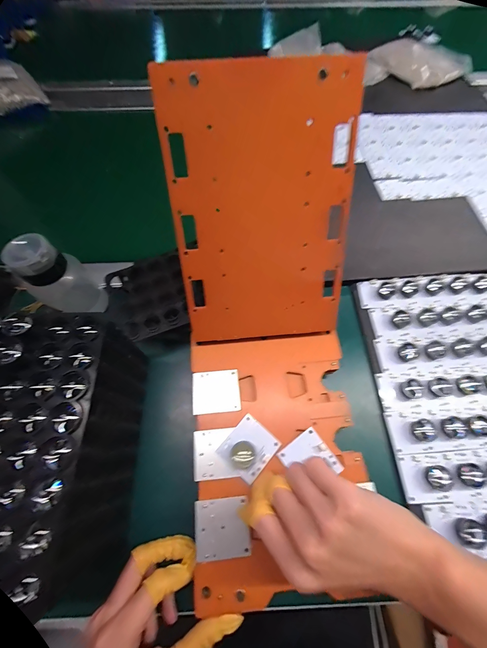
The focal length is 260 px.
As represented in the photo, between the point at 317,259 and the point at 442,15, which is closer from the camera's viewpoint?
the point at 317,259

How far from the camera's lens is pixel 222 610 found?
0.697 ft

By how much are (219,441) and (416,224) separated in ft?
1.387

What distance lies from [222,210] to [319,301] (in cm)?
13.7

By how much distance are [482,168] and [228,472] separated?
2.061 ft

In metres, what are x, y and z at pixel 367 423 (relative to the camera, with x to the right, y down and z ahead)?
(0.144, 0.116, 0.306)

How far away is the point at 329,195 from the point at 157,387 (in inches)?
11.06

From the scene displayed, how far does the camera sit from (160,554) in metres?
0.232

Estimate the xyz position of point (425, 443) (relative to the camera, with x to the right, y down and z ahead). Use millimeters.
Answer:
(199, 131, 289)

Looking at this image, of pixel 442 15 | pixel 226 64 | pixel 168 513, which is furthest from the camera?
pixel 442 15

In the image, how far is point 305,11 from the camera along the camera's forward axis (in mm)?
884

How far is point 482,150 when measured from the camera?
483mm

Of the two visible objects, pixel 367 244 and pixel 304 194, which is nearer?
pixel 304 194

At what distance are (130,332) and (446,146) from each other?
0.624m

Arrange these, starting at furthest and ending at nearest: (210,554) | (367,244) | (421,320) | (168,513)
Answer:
(367,244) > (421,320) > (168,513) > (210,554)

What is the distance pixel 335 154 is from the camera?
0.224 meters

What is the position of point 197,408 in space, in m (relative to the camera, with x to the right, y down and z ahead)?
(-0.049, 0.089, 0.279)

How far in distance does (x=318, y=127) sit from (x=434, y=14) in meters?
1.151

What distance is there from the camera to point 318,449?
0.850ft

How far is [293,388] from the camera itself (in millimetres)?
290

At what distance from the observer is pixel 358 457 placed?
0.260m

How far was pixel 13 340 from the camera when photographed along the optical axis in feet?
0.665
